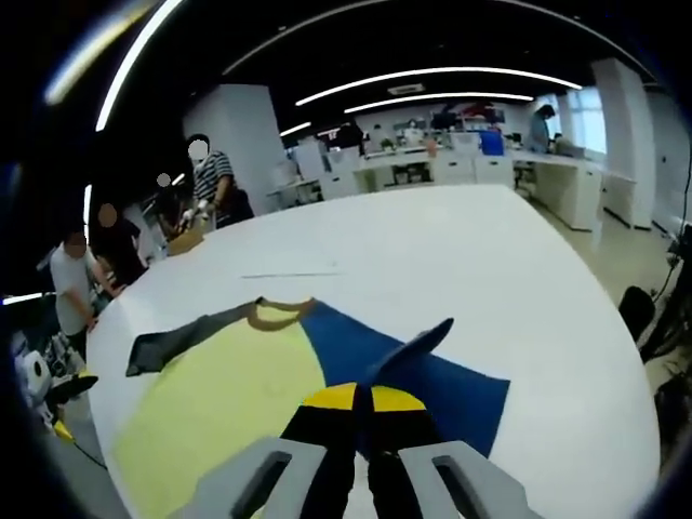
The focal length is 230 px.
Can you tell how far the surface at column 284, row 199 is from the camera in millimetres? Return JSON. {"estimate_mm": 2875}
Could you check which is nearer to the camera, the surface at column 342, row 228 or the surface at column 482, row 279? Return JSON. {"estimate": "surface at column 482, row 279"}
Would you say the surface at column 554, row 244 or the surface at column 447, row 121 is farther from the camera? Return JSON. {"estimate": "surface at column 447, row 121"}
